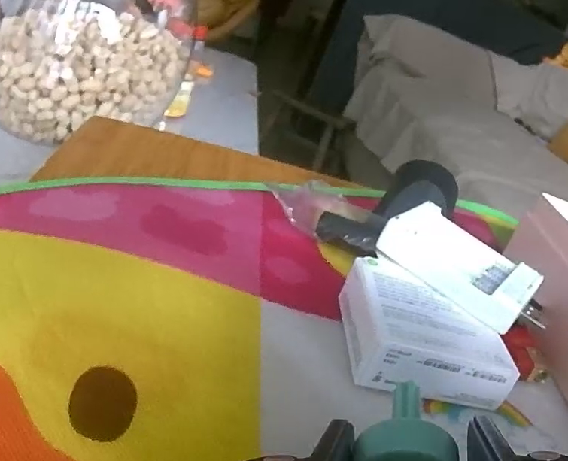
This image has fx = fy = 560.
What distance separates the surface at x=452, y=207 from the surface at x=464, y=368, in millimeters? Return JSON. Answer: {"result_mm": 168}
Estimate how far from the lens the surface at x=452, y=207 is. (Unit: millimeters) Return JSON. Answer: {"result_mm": 362}
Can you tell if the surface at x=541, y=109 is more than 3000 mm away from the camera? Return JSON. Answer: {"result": false}
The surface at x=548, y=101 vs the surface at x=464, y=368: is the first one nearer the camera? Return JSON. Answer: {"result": false}
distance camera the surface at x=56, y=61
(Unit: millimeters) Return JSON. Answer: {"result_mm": 578}
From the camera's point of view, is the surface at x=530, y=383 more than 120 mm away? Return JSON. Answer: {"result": true}
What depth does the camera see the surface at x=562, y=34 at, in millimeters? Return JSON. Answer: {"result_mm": 2247}
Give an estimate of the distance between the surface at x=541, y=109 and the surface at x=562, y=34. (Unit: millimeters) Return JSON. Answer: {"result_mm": 649}
